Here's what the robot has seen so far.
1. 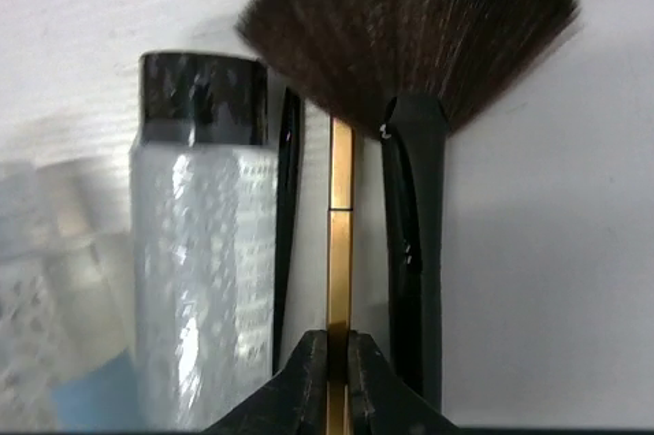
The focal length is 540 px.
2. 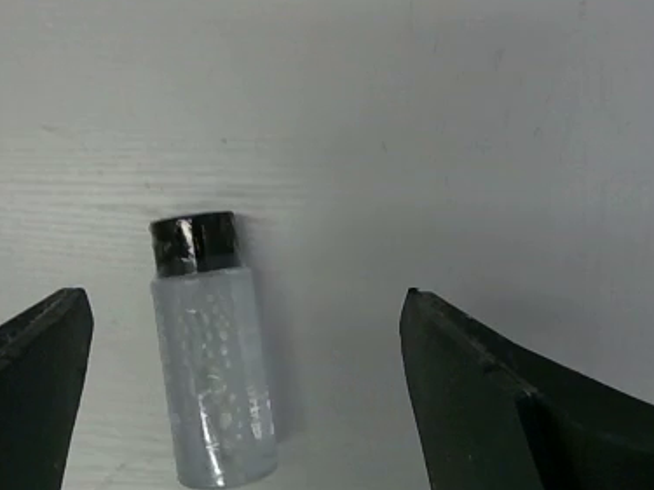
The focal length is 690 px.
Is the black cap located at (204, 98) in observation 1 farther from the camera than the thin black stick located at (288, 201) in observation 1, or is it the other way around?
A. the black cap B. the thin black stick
B

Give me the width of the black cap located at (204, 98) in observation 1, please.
1.9 cm

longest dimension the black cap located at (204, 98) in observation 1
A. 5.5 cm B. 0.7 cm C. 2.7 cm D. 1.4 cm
C

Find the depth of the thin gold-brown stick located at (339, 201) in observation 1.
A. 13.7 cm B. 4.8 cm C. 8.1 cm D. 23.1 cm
A

